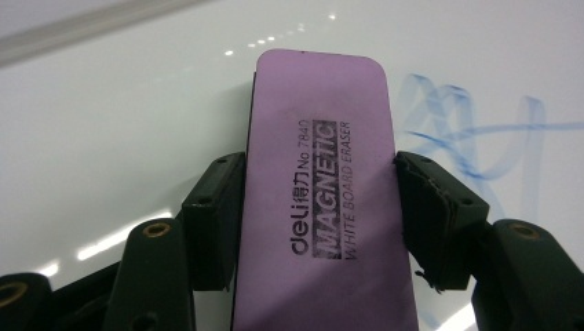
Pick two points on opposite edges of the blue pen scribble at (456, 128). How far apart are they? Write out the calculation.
Physical size ≈ 7.3 cm
Opposite edges: (398, 99), (539, 171)
Apparent size = √((539 − 398)² + (171 − 99)²) = 158 px
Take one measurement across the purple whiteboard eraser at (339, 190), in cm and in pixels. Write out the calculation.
Physical size ≈ 4.4 cm
Opposite edges: (245, 190), (397, 190)
Apparent size = 397 − 245 = 152 px
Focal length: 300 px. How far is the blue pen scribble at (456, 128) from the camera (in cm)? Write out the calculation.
Depth = focal length × physical size / apparent size = 300 × 7.3 / 158 = 13.9 cm
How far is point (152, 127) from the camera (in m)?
0.129
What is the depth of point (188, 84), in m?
0.139
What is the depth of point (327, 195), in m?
0.085
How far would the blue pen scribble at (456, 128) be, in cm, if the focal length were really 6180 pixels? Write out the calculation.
Depth = focal length × physical size / apparent size = 6180 × 7.3 / 158 = 285.5 cm
